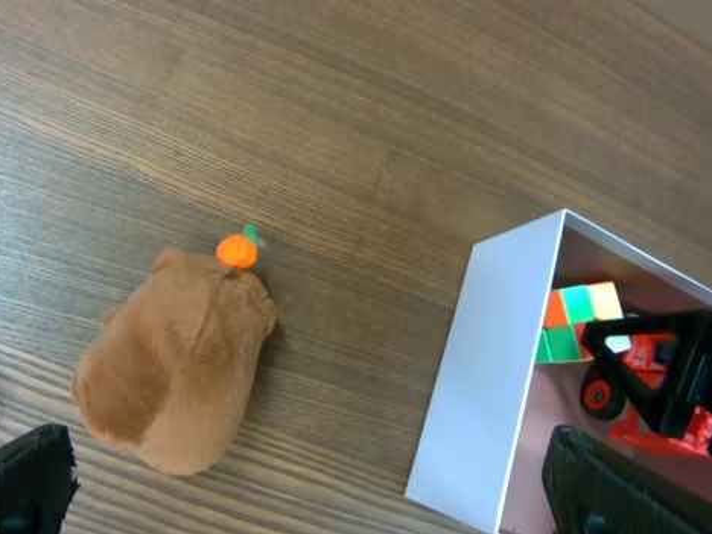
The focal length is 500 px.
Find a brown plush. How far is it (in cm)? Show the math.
Pixel: (163, 379)
Edge pixels: (131, 451), (223, 266)
Size in the image = √((223 - 131)² + (451 - 266)²) = 207 px
Physical size ≈ 9.9 cm
Depth = focal length × physical size / size in the image = 500 × 9.9 / 207 = 23.9 cm
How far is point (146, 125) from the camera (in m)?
0.321
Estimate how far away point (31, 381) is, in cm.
27.2
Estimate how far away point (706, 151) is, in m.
0.491
